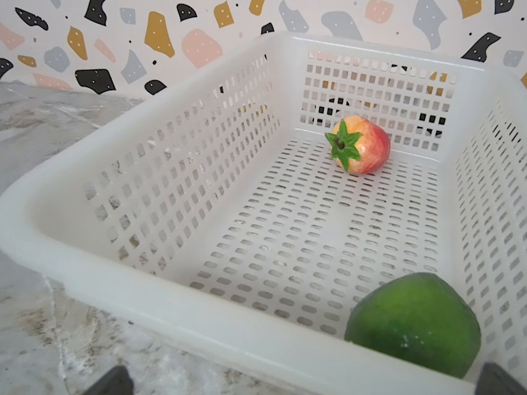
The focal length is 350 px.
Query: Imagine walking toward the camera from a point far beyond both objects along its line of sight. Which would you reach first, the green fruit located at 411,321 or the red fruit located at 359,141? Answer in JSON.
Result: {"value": "the red fruit"}
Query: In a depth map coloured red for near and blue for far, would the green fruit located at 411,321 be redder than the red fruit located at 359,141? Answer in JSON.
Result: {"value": "yes"}
